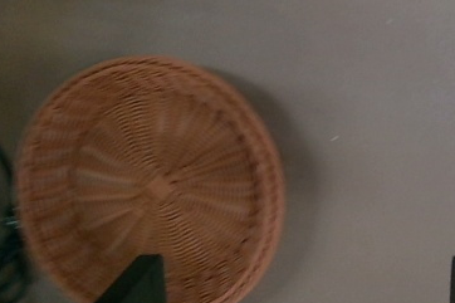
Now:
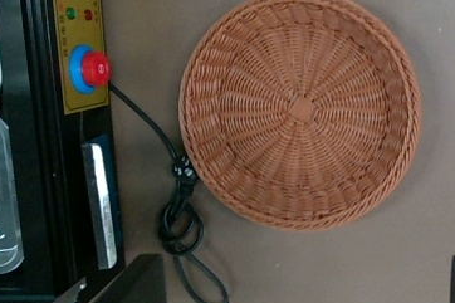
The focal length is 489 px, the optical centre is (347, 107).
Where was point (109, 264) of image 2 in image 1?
out of view
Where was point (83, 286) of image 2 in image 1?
out of view
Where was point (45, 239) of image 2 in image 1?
out of view
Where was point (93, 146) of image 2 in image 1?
out of view
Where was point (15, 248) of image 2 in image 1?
out of view
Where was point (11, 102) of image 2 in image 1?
out of view
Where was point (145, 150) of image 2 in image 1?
out of view
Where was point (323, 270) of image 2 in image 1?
out of view
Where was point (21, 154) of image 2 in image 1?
out of view
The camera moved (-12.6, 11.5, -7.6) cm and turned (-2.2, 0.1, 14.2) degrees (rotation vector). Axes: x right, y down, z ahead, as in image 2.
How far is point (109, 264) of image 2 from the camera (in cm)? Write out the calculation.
Same point in image 1: out of view, so can't triangulate
Depth by eye ~ 59.5 cm
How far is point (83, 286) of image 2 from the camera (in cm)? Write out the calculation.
Same point in image 1: out of view, so can't triangulate
Depth by eye ~ 57.8 cm
